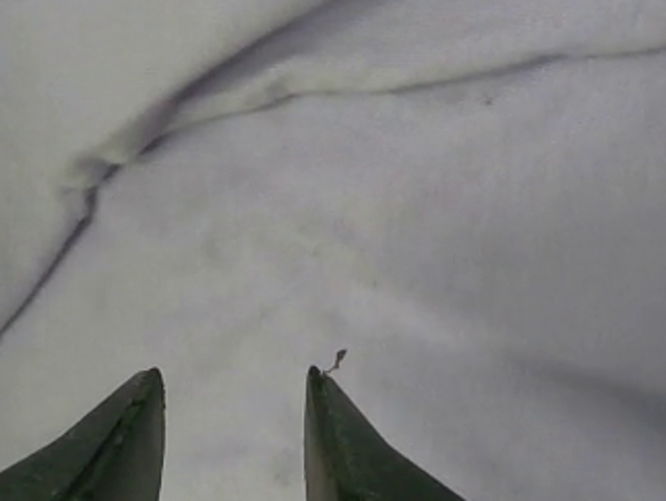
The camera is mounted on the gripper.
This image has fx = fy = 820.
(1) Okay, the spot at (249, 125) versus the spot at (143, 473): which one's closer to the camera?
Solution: the spot at (143, 473)
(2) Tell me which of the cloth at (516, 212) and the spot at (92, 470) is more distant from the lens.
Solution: the cloth at (516, 212)
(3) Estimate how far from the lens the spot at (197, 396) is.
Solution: around 21.9 centimetres
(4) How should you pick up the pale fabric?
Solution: Pinch a raised fold gently between your fingers and lift slowly so it doesn't snag or slip.
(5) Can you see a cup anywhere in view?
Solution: No, there's no cup.
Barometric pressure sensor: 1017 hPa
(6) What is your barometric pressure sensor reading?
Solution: 1017 hPa
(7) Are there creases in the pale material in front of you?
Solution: Yes, the pale material has visible folds and creases.
